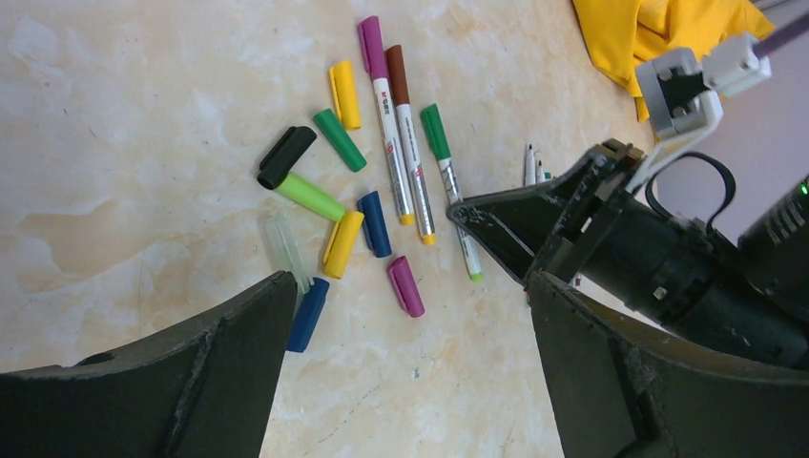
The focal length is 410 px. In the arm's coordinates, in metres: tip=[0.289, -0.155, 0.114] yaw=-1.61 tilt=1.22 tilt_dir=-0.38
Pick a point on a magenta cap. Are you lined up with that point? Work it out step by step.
Magenta cap: pixel (400, 274)
Spot straight below the gripper: (284, 294)
Error right in the picture ≈ 0.076 m
Error up in the picture ≈ 0.016 m
Picture right, in the arm's axes = (cos(yaw), sin(yaw)) = (cos(-1.61), sin(-1.61)) = (-0.039, -0.999)
Picture up, in the arm's axes = (-sin(yaw), cos(yaw)) = (0.999, -0.039)
Move = error right × picture right + error up × picture up = 0.076 × (-0.039, -0.999) + 0.016 × (0.999, -0.039) = (0.013, -0.077) m
Target = tip + move = (0.289, -0.155) + (0.013, -0.077) = (0.302, -0.232) m
Distance to move = √(0.013² + (-0.077)²) = 0.078 m
Lined up (within 0.02 m)? 0.078 ≥ 0.02, so no
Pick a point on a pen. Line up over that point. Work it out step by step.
Pen: pixel (394, 56)
Spot straight below the gripper: (284, 294)
Error right in the picture ≈ 0.060 m
Error up in the picture ≈ 0.163 m
Picture right, in the arm's axes = (cos(yaw), sin(yaw)) = (cos(-1.61), sin(-1.61)) = (-0.039, -0.999)
Picture up, in the arm's axes = (-sin(yaw), cos(yaw)) = (0.999, -0.039)
Move = error right × picture right + error up × picture up = 0.060 × (-0.039, -0.999) + 0.163 × (0.999, -0.039) = (0.160, -0.066) m
Target = tip + move = (0.289, -0.155) + (0.160, -0.066) = (0.449, -0.221) m
Distance to move = √(0.160² + (-0.066)²) = 0.173 m
Lined up before moving (within 0.02 m)? 0.173 ≥ 0.02, so no
